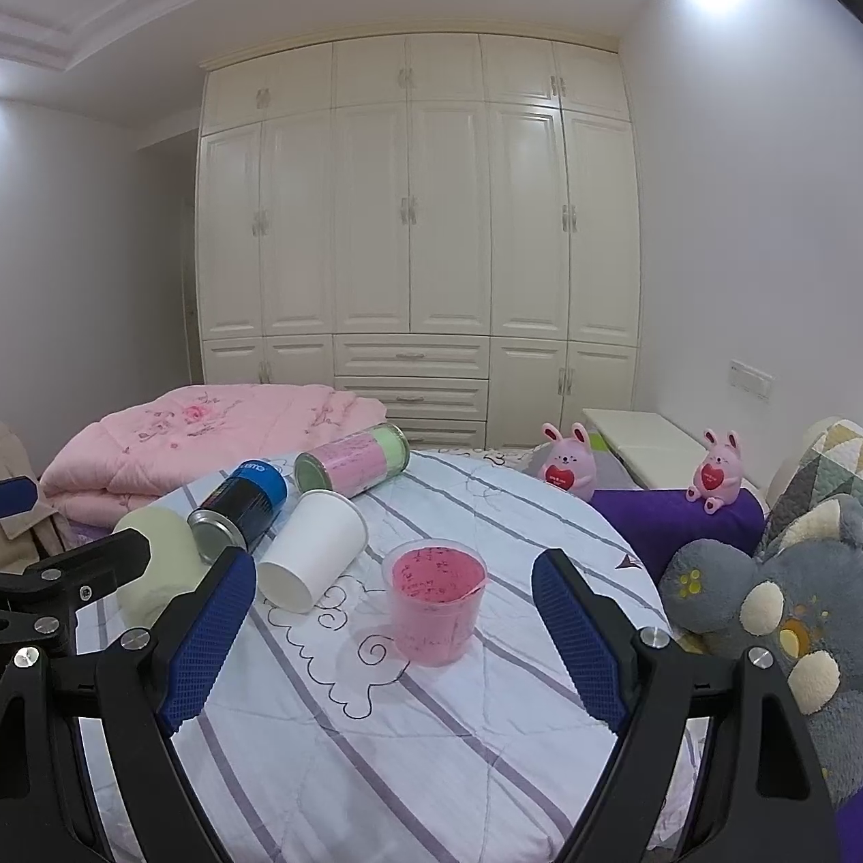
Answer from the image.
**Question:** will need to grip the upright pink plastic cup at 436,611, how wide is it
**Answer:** Maybe 0.055 meters.

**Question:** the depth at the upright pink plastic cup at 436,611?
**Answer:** 0.223 meters.

